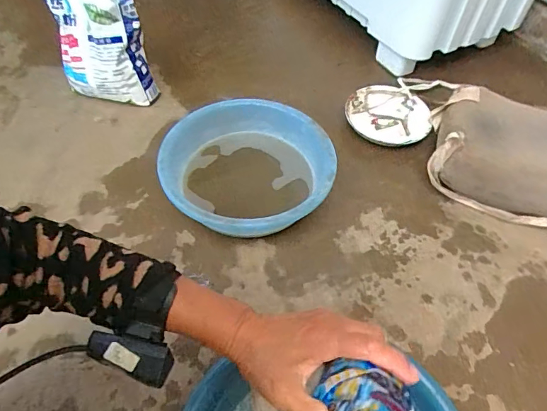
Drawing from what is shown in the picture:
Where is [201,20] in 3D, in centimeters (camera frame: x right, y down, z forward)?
(-21.8, -55.7, 129.0)

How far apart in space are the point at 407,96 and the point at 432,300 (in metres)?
0.522

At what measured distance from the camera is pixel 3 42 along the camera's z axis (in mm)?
1211

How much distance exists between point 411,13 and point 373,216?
847mm

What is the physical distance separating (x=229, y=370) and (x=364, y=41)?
999 mm

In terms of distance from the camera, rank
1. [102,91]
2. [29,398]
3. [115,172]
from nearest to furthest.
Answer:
[29,398]
[115,172]
[102,91]

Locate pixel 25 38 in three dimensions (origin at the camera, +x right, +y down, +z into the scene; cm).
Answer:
(-72.1, -48.5, 124.1)

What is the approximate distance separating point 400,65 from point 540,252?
0.589 metres

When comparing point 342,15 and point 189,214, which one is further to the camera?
point 342,15

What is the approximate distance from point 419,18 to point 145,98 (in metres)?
0.887

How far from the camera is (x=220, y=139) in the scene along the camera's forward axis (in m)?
0.891

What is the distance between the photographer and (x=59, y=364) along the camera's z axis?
2.098 ft

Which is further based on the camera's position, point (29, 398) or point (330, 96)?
point (330, 96)

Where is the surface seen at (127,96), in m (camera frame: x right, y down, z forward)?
(-0.341, -0.254, 0.993)

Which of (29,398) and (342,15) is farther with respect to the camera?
(342,15)

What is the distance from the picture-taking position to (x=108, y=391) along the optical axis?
24.25 inches

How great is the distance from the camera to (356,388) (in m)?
0.309

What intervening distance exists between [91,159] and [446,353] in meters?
0.773

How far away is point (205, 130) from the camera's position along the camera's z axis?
881 mm

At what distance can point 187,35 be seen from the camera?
126.2 centimetres

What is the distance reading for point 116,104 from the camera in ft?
3.373

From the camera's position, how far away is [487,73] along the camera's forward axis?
123.3 centimetres

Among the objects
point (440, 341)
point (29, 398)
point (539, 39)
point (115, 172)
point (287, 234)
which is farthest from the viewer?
point (539, 39)
